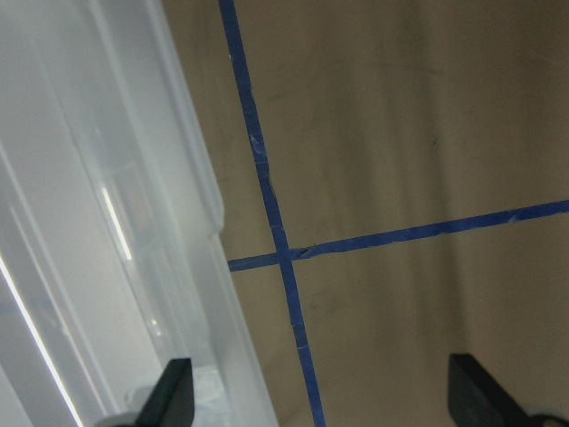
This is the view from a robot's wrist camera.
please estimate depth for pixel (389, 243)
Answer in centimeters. about 32 cm
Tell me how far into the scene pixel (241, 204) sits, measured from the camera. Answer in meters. about 0.31 m
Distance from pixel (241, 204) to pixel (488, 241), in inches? about 7 in
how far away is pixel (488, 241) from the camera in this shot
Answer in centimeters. about 32 cm
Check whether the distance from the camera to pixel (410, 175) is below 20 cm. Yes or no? no
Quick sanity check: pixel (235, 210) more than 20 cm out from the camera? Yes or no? yes
